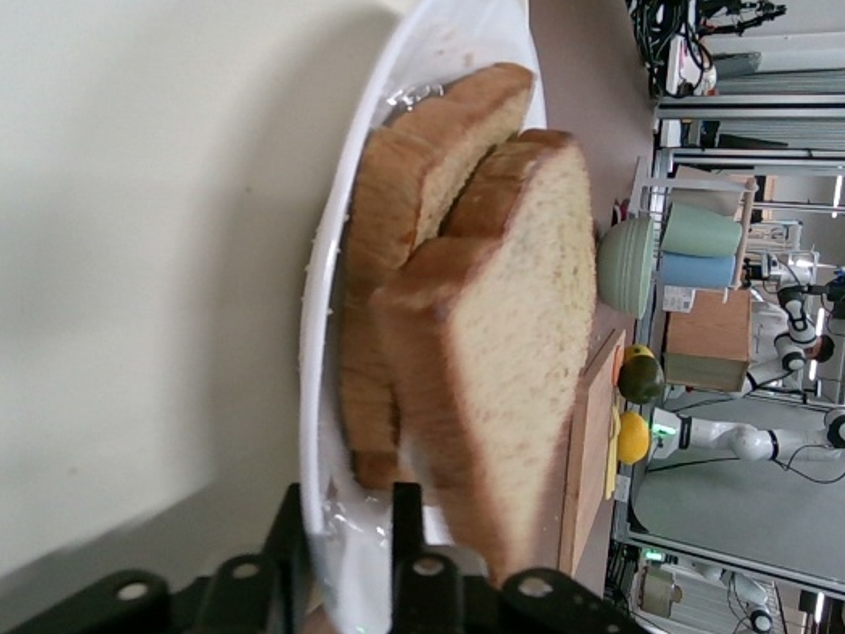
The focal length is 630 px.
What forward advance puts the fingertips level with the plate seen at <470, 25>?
0.051 meters.
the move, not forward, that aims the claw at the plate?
0.035 meters right and 0.142 meters up.
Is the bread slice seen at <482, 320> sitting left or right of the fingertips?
I'd say right.
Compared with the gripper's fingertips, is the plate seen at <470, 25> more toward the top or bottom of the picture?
The plate seen at <470, 25> is nearer the top of the picture than the gripper's fingertips.
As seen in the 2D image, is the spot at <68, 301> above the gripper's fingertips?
Yes.
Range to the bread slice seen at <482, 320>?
Its depth is about 0.159 meters.
